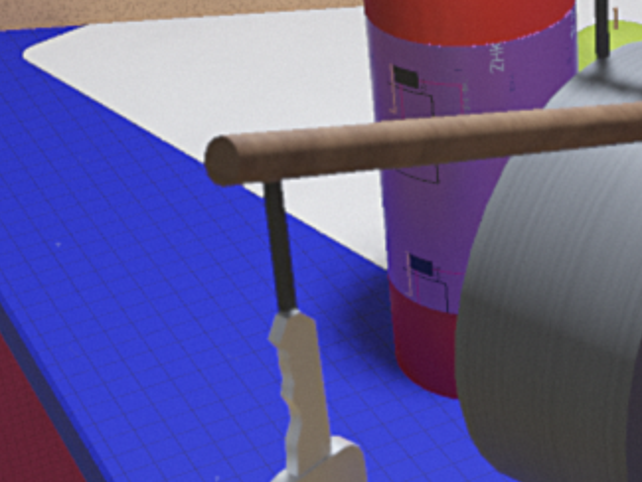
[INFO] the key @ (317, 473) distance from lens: 0.287 m.
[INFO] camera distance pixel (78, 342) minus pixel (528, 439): 0.366 m.
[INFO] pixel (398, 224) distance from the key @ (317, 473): 0.445 m.
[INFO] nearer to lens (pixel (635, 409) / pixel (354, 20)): Pixel (635, 409).
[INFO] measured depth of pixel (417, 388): 0.763 m.
